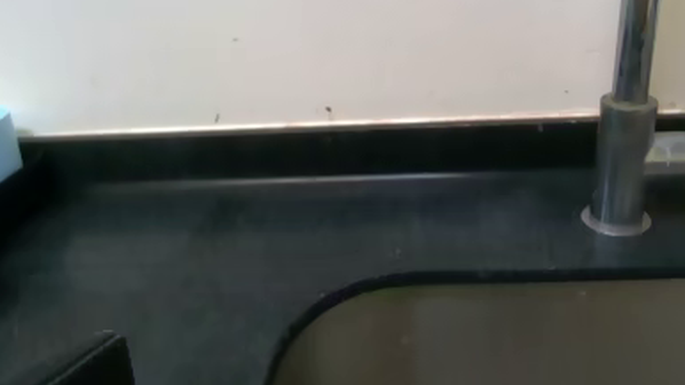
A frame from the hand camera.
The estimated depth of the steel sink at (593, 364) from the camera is 38 centimeters.
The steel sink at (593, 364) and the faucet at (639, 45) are 21 centimeters apart.
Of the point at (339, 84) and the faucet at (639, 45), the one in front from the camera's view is the faucet at (639, 45).
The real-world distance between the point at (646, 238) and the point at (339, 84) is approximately 27 centimeters.
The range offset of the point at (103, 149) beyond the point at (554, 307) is 17 centimeters.
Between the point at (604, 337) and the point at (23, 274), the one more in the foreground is the point at (604, 337).
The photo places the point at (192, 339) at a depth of 36 centimeters.
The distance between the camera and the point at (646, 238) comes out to 38 centimeters.
